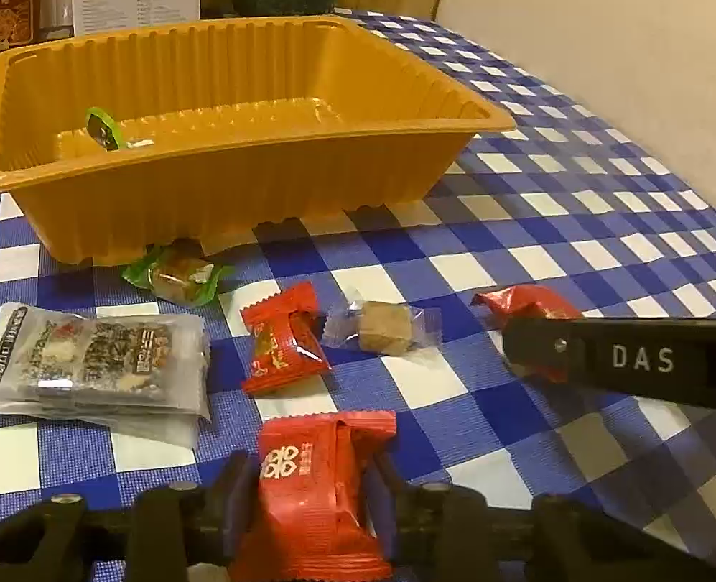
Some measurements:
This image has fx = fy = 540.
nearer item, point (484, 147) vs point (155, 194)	Point (155, 194).
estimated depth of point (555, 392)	0.223 meters.
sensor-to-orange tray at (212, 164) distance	0.220 meters.
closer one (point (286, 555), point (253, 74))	Point (286, 555).
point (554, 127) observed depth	0.495 meters.
